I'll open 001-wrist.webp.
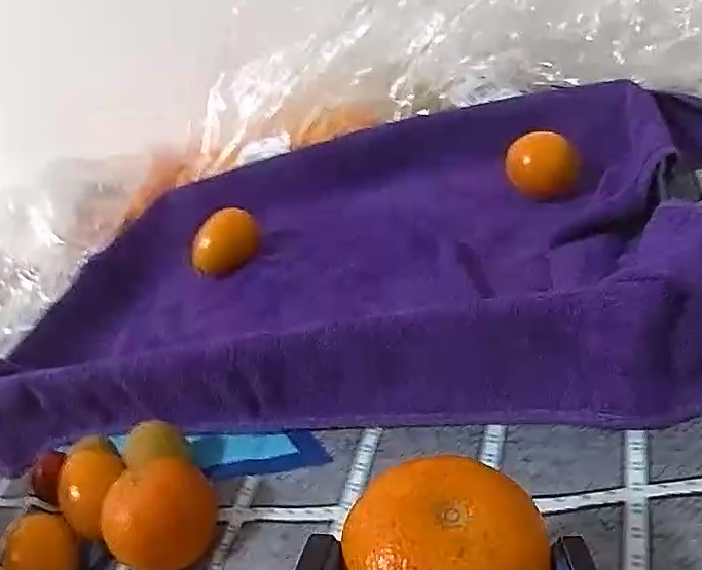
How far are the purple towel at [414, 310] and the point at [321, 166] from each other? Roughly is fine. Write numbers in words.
nine inches
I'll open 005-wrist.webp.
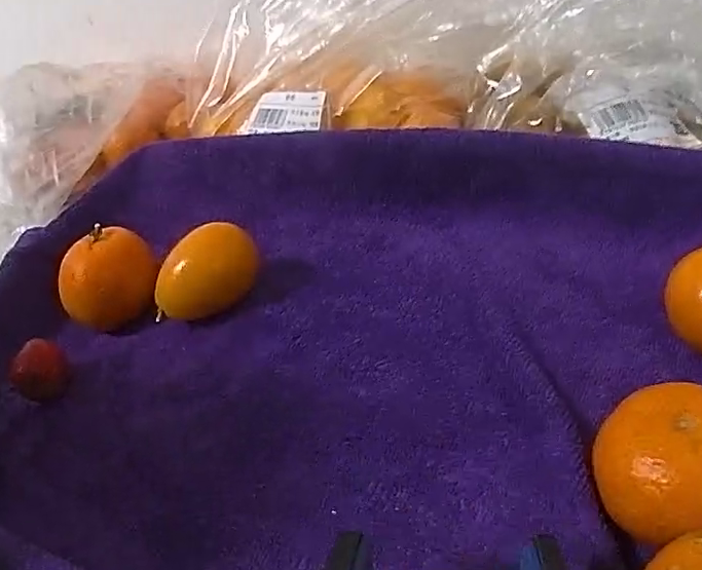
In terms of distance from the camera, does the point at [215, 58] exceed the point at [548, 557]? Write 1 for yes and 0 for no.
1
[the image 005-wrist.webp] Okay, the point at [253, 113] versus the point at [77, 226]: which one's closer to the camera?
the point at [77, 226]
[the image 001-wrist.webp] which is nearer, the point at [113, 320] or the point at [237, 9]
the point at [113, 320]
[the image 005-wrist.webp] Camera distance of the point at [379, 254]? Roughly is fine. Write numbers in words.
ten inches
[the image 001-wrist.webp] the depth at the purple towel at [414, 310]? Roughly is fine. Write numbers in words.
seven inches
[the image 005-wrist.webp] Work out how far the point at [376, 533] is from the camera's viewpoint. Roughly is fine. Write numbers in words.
six inches
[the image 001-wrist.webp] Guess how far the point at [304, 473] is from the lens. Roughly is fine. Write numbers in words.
eight inches
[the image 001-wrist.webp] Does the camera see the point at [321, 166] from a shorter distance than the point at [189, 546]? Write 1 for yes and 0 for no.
0
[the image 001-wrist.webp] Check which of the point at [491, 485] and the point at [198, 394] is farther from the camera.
the point at [198, 394]
